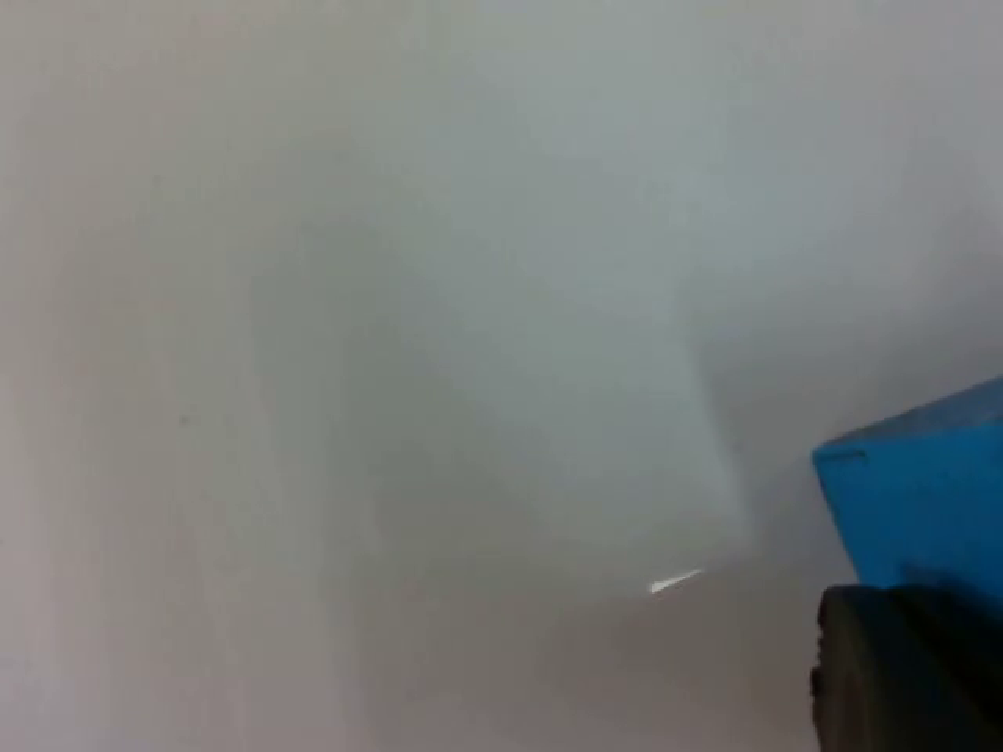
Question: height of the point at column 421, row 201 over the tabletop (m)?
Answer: about 0.000 m

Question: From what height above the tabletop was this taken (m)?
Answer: about 0.142 m

